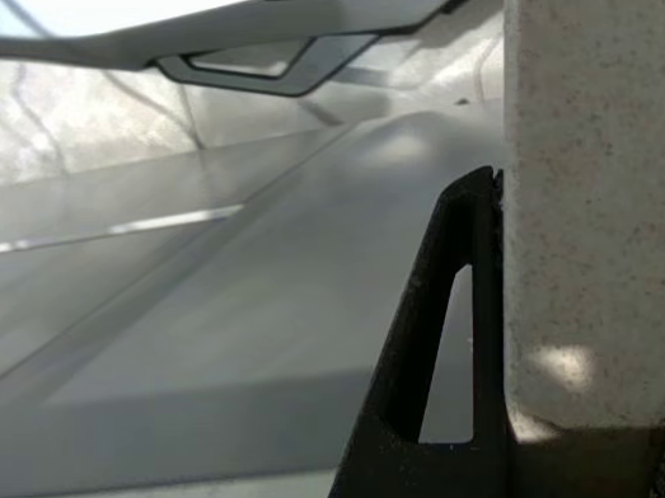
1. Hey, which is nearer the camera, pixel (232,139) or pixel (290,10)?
Pixel (290,10).
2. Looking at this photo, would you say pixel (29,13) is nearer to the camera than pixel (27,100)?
Yep.
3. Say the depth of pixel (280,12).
0.699 metres.
